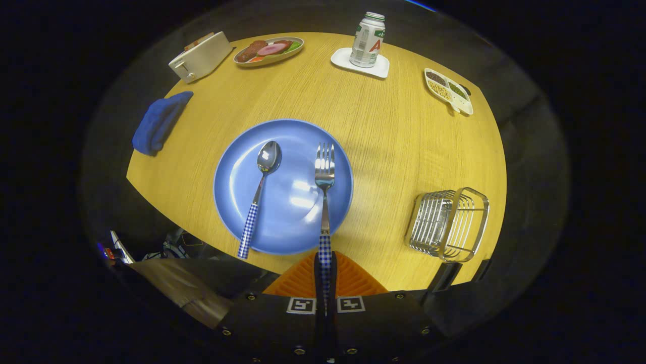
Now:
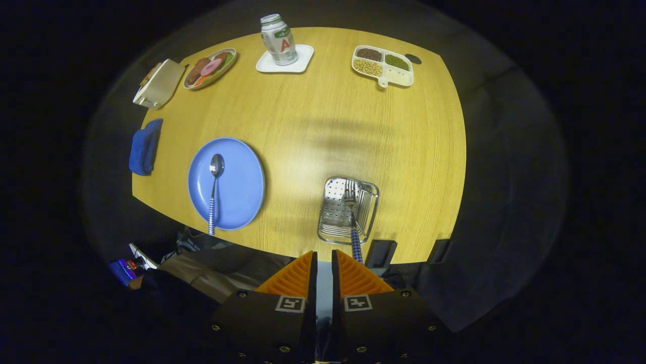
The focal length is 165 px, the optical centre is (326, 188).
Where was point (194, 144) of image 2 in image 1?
[233, 126]
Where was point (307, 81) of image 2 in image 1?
[389, 88]
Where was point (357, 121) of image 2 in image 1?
[439, 139]
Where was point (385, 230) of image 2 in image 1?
[454, 254]
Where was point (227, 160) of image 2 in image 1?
[286, 153]
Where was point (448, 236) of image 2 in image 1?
[489, 257]
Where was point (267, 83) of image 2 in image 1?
[345, 78]
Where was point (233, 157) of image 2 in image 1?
[297, 150]
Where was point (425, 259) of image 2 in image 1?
[470, 278]
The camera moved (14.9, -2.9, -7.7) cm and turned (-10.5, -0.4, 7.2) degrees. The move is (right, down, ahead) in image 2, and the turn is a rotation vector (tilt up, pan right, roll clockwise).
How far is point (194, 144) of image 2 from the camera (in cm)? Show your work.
Same point in image 1: (233, 126)
Lens distortion: too large to triangulate
Estimated depth ≈ 31.3 cm
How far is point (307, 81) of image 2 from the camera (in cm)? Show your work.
Same point in image 1: (389, 88)
Lens distortion: too large to triangulate
Estimated depth ≈ 30.4 cm
